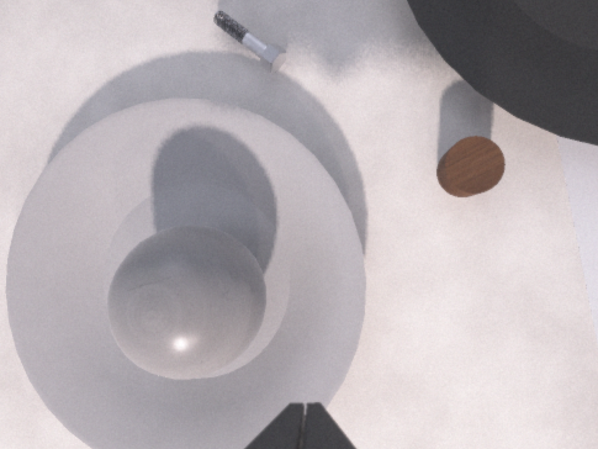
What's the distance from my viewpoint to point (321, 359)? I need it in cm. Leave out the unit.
19.6

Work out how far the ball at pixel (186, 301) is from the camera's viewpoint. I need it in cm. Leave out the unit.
15.4

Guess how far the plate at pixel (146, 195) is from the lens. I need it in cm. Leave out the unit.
22.6

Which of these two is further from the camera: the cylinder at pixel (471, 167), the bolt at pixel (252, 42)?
bolt

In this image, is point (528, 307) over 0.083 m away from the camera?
Yep.

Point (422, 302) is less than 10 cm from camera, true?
Nope.

